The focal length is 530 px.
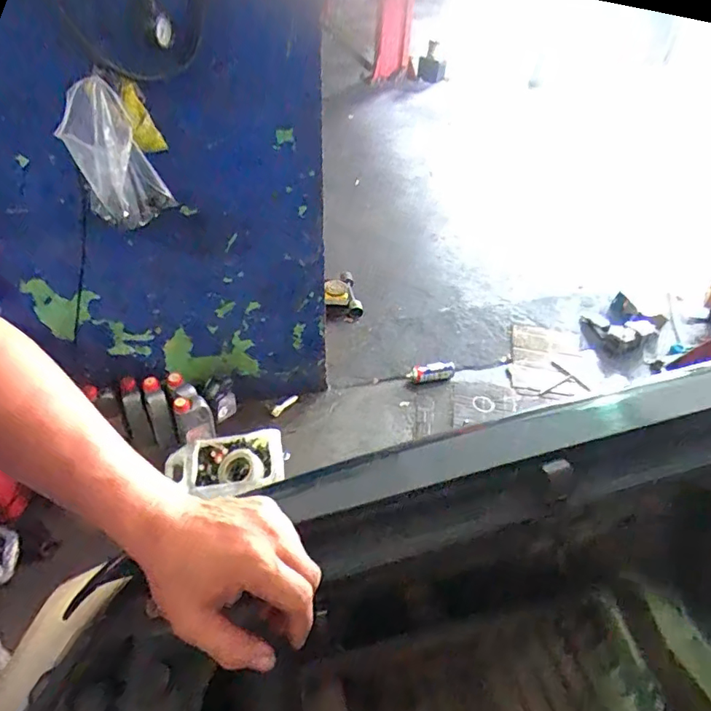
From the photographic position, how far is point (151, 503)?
1.296 ft

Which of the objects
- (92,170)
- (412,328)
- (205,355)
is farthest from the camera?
(412,328)

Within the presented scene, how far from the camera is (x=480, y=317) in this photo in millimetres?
2296

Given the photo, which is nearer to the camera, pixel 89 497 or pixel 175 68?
pixel 89 497

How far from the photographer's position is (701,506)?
55.7 cm

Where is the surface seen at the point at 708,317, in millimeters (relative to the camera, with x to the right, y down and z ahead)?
(1616, -175, 2420)

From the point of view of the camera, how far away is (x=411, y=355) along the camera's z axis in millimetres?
2191

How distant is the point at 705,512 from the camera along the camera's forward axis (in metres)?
0.555

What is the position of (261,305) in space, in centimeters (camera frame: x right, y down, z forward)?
(-30.8, -16.4, 174.1)

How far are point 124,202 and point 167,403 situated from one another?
0.667 metres

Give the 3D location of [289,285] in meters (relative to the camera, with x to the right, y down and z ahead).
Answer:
(-0.213, -0.227, 1.711)

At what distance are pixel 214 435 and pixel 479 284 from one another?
4.741 ft

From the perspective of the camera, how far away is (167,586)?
36.8 centimetres

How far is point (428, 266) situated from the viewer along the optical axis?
2.780 meters

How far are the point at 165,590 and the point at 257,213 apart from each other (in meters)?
1.314

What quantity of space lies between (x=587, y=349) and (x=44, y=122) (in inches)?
80.27

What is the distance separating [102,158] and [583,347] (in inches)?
74.86

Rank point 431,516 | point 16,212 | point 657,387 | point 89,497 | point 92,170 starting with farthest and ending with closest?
1. point 16,212
2. point 92,170
3. point 657,387
4. point 431,516
5. point 89,497

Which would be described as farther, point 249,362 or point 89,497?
point 249,362

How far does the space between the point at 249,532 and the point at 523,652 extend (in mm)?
382

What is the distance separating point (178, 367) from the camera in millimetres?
1738

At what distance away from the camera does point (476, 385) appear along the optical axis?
2153mm

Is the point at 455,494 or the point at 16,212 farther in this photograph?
the point at 16,212
